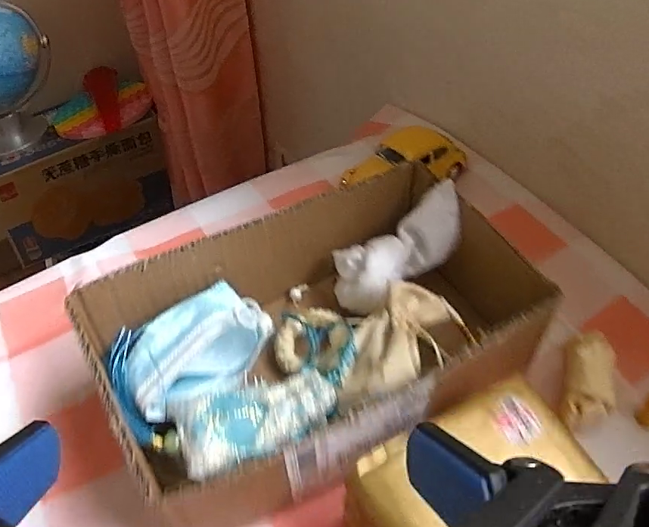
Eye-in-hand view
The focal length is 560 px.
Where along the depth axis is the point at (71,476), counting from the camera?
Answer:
about 27.5 centimeters
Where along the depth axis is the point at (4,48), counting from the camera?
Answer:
about 76.7 centimeters
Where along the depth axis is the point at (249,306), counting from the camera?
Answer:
about 30.1 centimeters
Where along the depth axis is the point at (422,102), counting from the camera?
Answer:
about 53.5 centimeters
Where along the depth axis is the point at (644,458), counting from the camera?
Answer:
about 27.0 centimeters
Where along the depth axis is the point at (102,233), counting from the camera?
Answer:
about 101.9 centimeters
